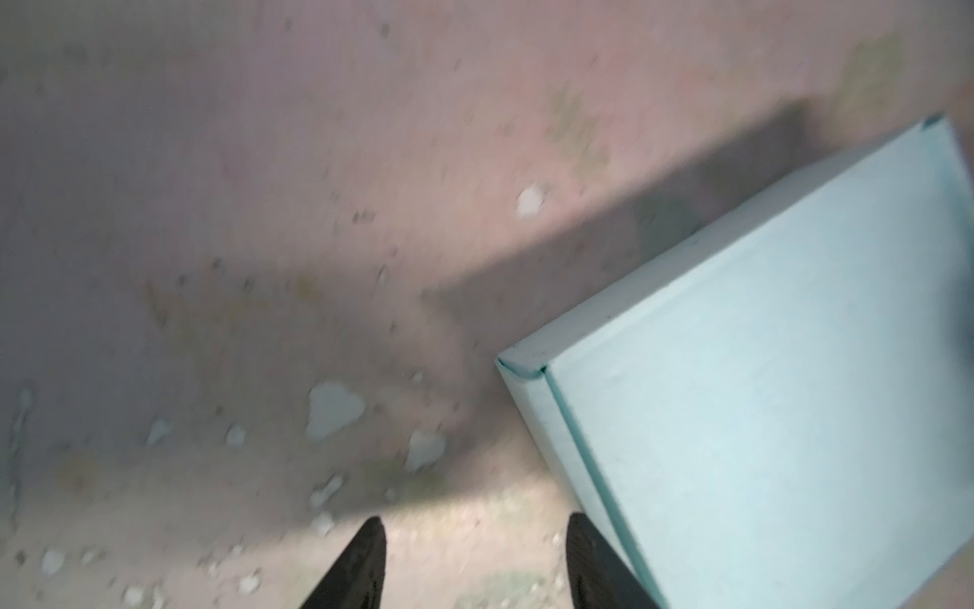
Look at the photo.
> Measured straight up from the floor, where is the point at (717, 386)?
1.6 in
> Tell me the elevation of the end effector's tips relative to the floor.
1.4 in
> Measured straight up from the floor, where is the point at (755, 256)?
1.6 in
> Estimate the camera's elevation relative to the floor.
5.0 in
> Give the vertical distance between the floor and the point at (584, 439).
1.7 in
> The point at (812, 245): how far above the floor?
1.6 in
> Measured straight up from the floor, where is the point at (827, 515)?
1.6 in
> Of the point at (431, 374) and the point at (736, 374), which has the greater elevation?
the point at (736, 374)
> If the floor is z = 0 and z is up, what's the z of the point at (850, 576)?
1.6 in
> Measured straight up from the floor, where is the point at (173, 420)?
0.0 in
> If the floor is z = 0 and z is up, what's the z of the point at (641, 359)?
1.6 in
